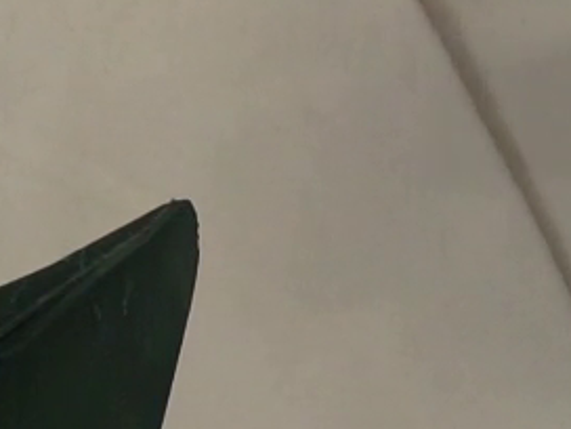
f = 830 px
Looking at this photo, what's the depth of the spot at [416, 120]? Roughly is fine.
Approximately 24 cm.
What's the 3D distance the spot at [521, 282] to the spot at [22, 303]? Roughly is fine.
Approximately 17 cm.
How far from the camera would you say the spot at [238, 108] is? Roughly is fine.
Approximately 26 cm.
For the spot at [307, 80] and the spot at [145, 423], whose distance to the camera is larger?
The spot at [307, 80].
Is the spot at [22, 303] more in the foreground than the spot at [261, 131]? Reply YES or NO.
YES.
What's the z-distance of the spot at [521, 282] from the camera? Roughly is fine.
Approximately 24 cm.
Measure the straight-line distance from the spot at [238, 108] to the spot at [261, 131]. Roughly is fine.
Approximately 1 cm.
